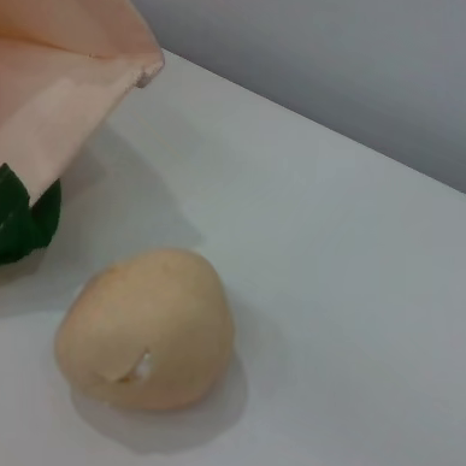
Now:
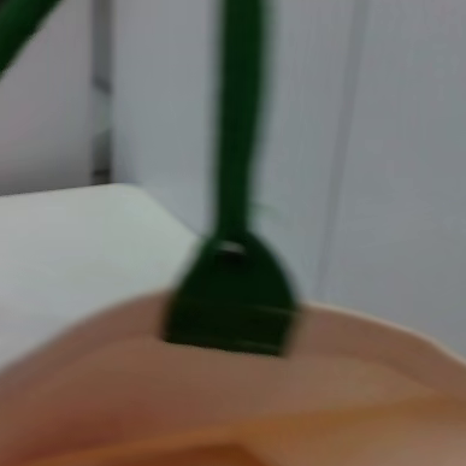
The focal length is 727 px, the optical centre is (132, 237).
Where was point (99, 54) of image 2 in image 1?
out of view
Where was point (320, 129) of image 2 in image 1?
out of view
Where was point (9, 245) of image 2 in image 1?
out of view
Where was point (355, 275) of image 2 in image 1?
out of view
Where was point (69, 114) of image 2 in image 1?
out of view
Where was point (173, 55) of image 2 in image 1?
out of view
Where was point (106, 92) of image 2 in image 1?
out of view
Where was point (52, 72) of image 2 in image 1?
out of view
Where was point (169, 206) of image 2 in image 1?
out of view
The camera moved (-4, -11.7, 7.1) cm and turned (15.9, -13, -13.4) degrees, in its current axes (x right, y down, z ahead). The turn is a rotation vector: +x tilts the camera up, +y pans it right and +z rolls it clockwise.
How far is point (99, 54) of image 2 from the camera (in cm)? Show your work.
Same point in image 1: out of view, so can't triangulate
Depth by eye ≈ 81.1 cm
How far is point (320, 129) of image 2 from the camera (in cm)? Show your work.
Same point in image 1: out of view, so can't triangulate
Depth by eye ≈ 52.9 cm
